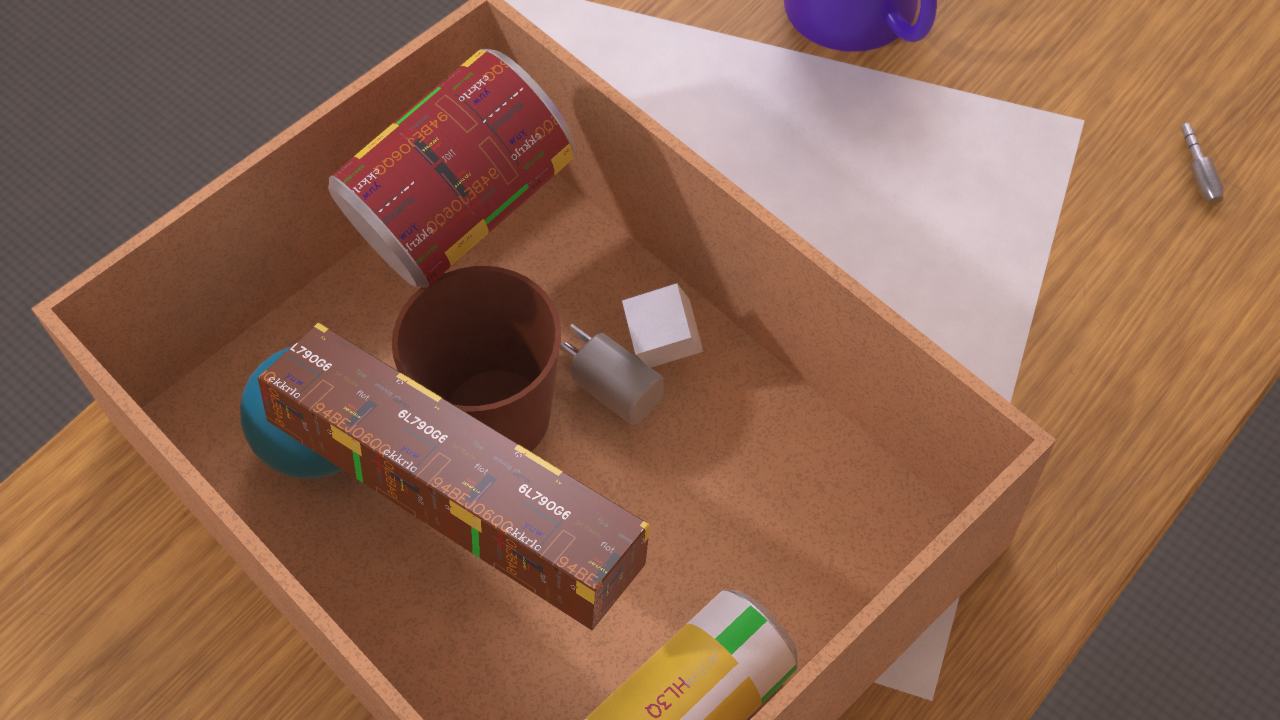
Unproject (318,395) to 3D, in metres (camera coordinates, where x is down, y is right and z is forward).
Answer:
(0.017, -0.154, 0.741)

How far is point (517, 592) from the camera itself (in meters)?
0.805

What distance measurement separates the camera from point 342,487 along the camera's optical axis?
83.9 centimetres

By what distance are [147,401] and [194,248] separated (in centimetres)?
10.8

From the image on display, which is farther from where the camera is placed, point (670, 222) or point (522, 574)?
point (670, 222)

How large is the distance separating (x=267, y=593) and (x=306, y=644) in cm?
3.4

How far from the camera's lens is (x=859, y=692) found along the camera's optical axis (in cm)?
76.5

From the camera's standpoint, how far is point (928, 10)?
3.004 ft

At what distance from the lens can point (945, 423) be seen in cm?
76.6

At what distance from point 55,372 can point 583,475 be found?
134.9 centimetres

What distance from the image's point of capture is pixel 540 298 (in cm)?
79.7

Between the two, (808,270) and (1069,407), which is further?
(1069,407)

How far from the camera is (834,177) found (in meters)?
0.936

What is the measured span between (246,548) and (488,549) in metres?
0.110

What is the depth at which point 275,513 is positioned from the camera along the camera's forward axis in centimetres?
83.2

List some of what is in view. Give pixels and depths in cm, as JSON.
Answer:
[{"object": "plug", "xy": [1203, 169], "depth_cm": 91.5}, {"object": "cube", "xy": [662, 325], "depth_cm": 81.8}]

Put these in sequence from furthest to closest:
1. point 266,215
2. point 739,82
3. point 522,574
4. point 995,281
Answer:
point 739,82
point 995,281
point 266,215
point 522,574

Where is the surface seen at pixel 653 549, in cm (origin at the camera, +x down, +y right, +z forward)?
(10.0, 0.7, 81.4)
